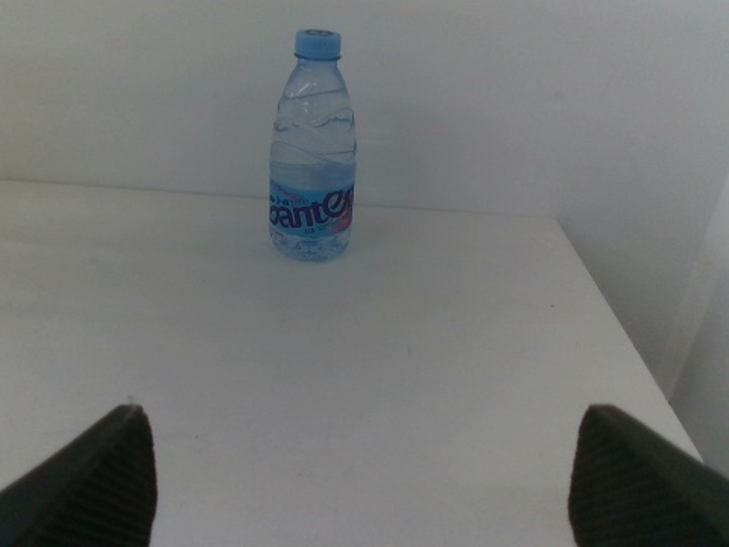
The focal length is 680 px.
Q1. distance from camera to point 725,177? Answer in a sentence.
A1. As far as I can tell, point 725,177 is 65.3 cm from the camera.

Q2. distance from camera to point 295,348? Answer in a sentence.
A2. As far as I can tell, point 295,348 is 43.3 cm from the camera.

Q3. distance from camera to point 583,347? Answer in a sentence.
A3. As far as I can tell, point 583,347 is 47.2 cm from the camera.

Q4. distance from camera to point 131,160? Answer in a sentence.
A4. As far as I can tell, point 131,160 is 61.6 cm from the camera.

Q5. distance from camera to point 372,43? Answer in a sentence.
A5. As far as I can tell, point 372,43 is 57.8 cm from the camera.

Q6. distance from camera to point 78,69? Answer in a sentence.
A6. As far as I can tell, point 78,69 is 57.4 cm from the camera.

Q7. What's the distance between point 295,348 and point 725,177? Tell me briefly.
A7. From point 295,348 to point 725,177 it is 45.3 cm.

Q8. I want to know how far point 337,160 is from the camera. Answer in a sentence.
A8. The estimated depth of point 337,160 from the camera is 50.4 cm.

